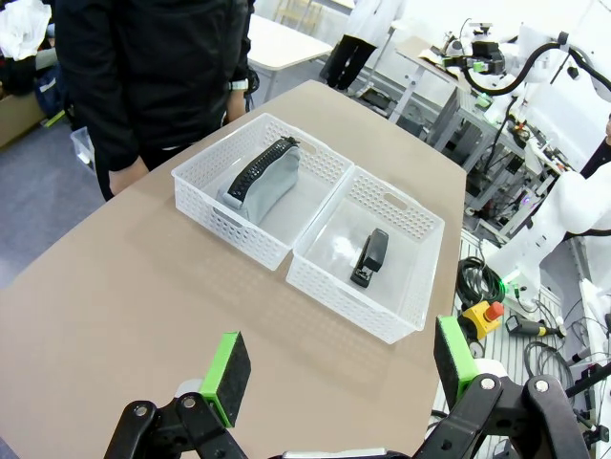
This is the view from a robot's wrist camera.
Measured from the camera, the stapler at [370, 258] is 55.6 centimeters away.
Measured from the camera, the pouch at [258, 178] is 52.1 centimeters away.
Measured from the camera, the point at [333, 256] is 58.5 centimeters away.
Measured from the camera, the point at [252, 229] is 47.0 centimeters away.
